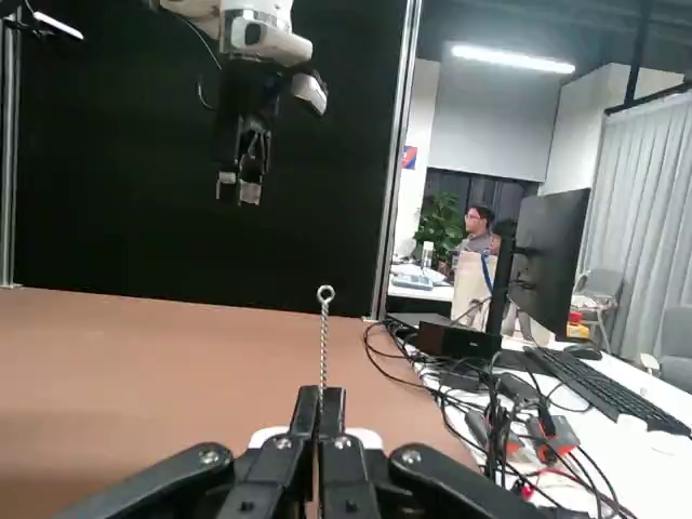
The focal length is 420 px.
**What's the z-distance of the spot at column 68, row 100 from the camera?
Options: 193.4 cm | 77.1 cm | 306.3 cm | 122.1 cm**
122.1 cm

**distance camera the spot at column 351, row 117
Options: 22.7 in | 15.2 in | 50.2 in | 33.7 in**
50.2 in

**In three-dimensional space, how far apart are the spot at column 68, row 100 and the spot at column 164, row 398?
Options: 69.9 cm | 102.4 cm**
102.4 cm

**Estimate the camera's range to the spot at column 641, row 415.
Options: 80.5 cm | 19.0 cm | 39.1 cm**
80.5 cm

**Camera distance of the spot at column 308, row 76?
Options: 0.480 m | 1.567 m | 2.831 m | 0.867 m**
0.480 m

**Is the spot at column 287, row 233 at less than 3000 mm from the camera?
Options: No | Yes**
Yes

